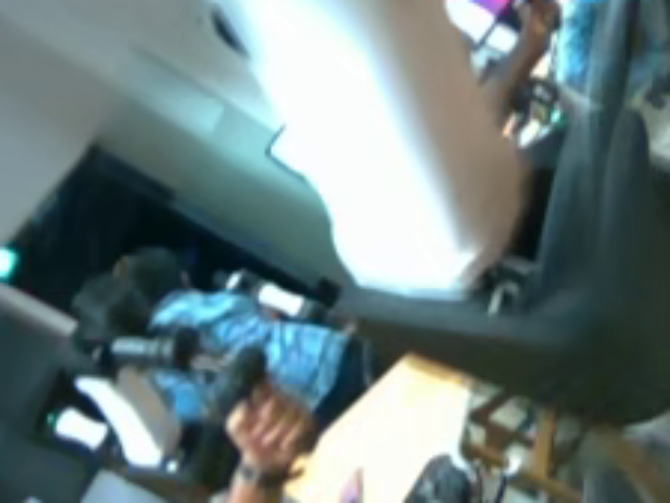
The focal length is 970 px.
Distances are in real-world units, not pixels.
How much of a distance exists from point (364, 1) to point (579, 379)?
0.156 metres

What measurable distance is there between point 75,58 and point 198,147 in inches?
29.39

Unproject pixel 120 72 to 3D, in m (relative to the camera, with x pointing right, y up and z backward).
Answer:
(-1.069, 0.930, -5.244)

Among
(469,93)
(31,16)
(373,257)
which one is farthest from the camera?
(31,16)

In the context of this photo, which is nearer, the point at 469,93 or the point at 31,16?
the point at 469,93

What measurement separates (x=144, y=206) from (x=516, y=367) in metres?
5.213

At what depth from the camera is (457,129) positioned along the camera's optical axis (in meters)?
0.314

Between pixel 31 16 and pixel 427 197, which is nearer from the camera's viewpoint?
pixel 427 197

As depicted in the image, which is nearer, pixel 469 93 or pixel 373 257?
pixel 469 93

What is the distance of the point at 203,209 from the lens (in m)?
5.464

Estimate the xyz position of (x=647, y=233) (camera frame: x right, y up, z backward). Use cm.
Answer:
(11.8, 0.6, -35.3)

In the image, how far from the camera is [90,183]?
5.443 m

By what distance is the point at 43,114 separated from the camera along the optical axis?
5407 millimetres

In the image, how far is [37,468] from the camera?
4.795 meters

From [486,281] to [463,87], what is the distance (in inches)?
2.97

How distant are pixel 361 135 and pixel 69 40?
5.183 meters

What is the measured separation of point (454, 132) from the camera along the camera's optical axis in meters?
0.313

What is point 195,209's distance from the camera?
17.956ft

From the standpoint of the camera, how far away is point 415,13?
28.1cm

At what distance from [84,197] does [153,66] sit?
78.5 cm

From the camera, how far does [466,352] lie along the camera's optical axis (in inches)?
13.71

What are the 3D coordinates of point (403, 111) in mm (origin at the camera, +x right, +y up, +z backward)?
(21, 43, -295)

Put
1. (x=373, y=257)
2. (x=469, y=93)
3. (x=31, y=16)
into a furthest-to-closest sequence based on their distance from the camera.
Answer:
(x=31, y=16) → (x=373, y=257) → (x=469, y=93)
